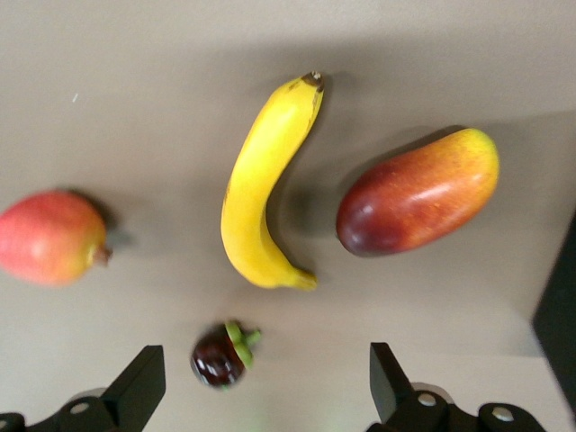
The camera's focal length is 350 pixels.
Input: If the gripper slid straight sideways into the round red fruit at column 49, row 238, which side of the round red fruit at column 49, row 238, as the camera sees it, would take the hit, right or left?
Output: right
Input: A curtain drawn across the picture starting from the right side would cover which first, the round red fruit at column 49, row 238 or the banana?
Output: the banana
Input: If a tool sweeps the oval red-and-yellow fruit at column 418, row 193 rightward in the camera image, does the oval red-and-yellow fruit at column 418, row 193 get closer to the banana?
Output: no
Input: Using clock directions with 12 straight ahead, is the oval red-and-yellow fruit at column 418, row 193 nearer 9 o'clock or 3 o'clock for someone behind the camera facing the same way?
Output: 3 o'clock
